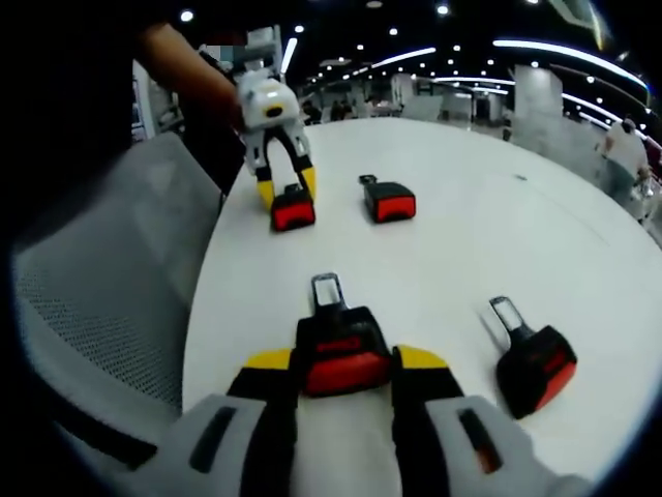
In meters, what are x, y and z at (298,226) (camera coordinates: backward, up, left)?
(-0.249, 0.033, 0.046)

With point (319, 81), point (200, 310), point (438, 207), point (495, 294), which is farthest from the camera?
point (319, 81)

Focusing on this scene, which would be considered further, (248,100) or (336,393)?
(248,100)

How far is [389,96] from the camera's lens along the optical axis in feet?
15.238

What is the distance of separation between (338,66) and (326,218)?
20.446 feet

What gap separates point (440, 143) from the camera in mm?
581

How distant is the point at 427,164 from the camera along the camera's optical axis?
408mm

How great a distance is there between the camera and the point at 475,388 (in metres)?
0.093

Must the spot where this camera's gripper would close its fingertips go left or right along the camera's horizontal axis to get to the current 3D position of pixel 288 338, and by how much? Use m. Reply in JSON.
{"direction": "left", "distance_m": 0.038}

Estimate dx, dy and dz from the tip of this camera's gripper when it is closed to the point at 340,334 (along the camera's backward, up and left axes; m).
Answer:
(0.013, 0.019, 0.003)

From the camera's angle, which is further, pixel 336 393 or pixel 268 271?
pixel 268 271

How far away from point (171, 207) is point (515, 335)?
1.263 ft

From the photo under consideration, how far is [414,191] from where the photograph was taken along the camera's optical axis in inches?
11.89

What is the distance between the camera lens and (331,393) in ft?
0.336

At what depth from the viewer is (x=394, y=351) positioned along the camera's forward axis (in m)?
0.106

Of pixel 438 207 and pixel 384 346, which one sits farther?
pixel 438 207

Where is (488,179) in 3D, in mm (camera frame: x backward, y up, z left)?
(-333, 145, -292)

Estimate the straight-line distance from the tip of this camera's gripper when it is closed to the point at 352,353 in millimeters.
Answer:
25

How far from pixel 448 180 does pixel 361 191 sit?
16.0 cm

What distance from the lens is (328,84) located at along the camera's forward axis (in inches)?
176.83

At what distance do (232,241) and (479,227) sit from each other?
298 millimetres

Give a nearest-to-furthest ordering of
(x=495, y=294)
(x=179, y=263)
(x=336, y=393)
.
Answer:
(x=336, y=393) < (x=495, y=294) < (x=179, y=263)

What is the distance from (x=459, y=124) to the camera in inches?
164.98

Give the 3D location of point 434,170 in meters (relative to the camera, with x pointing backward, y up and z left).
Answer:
(-0.372, 0.163, -0.187)

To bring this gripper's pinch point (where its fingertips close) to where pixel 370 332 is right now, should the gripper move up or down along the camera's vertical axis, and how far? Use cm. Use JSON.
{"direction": "up", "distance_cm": 1.9}

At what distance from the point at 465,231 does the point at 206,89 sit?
43.8 centimetres

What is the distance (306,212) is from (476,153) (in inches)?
22.10
